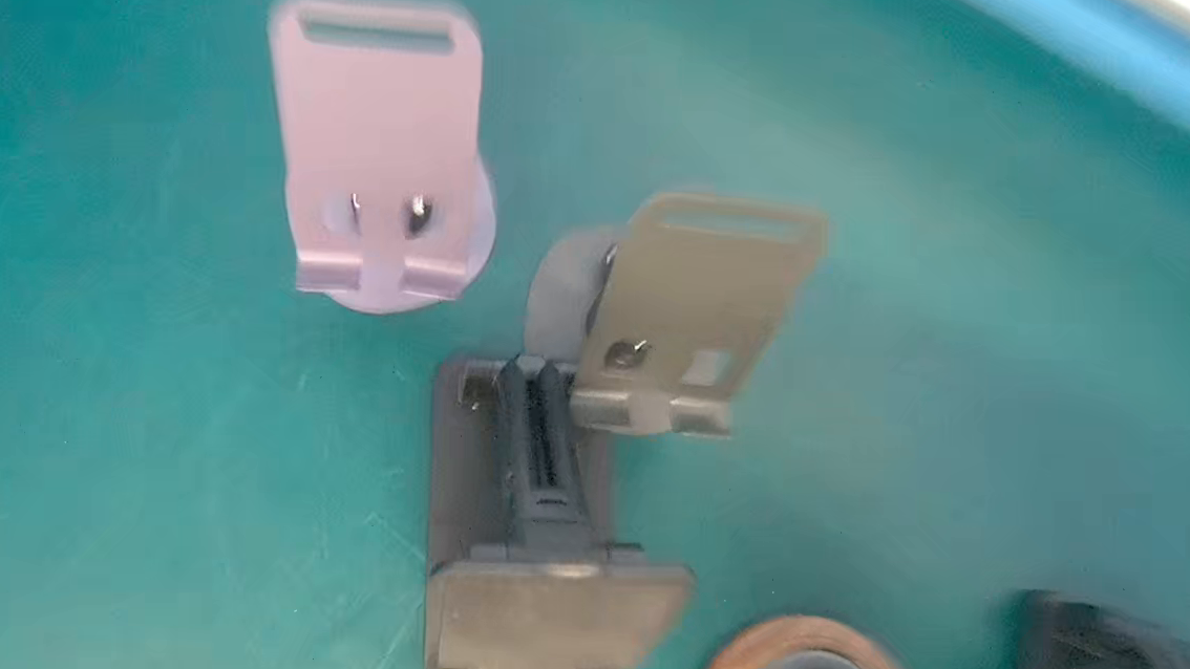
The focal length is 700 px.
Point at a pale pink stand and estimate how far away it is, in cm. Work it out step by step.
Position in the image: (378, 58)
Opposite edges: (285, 155), (477, 140)
Size in pixels = √((477 − 285)² + (155 − 140)²) = 193 px
Real size ≈ 5.9 cm
Distance from the camera = focal length × real size / size in pixels = 700 × 5.9 / 193 = 21.4 cm
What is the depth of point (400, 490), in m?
0.27
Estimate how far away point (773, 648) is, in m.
0.27
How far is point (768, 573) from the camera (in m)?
0.28
